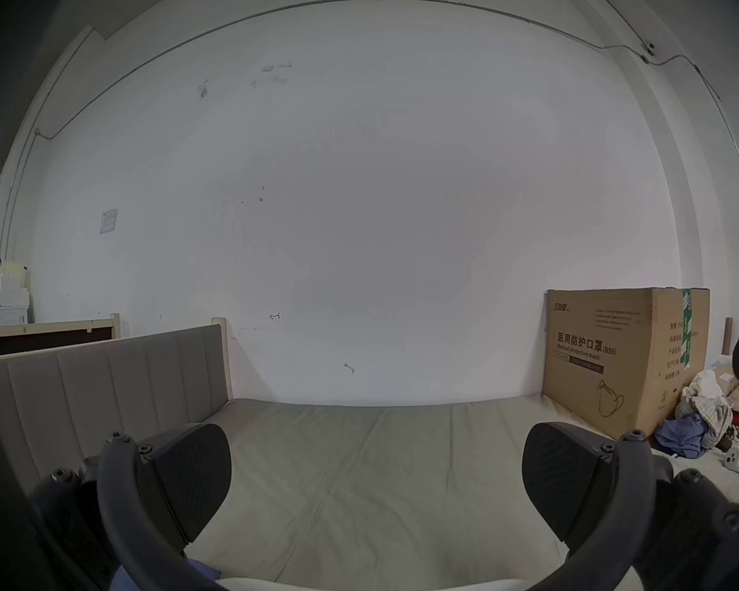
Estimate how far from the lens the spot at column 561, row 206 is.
107.6 centimetres
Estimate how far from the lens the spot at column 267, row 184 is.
115.2 centimetres
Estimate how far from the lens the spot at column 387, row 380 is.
111.5 centimetres
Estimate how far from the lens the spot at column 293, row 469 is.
61.2 centimetres
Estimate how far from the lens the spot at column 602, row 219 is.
105.8 centimetres
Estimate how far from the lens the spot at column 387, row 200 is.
112.4 centimetres
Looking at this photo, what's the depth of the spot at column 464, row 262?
110.6 centimetres
